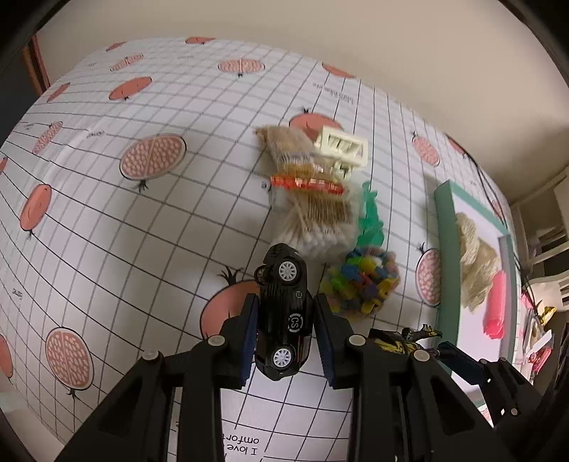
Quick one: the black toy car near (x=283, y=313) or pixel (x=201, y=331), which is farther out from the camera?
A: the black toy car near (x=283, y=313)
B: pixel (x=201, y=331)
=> B
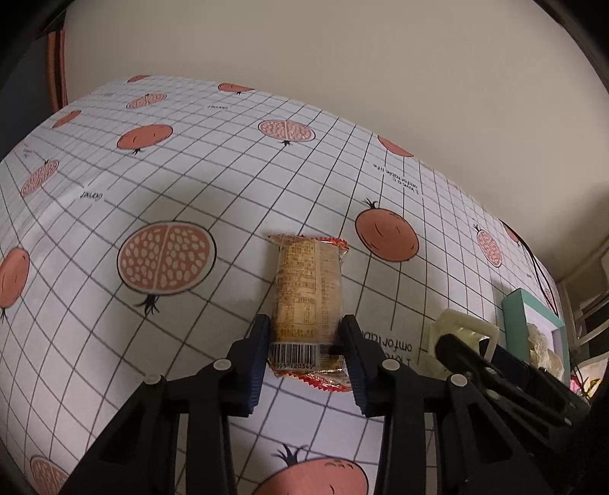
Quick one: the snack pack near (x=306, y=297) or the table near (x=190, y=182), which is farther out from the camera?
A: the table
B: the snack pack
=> A
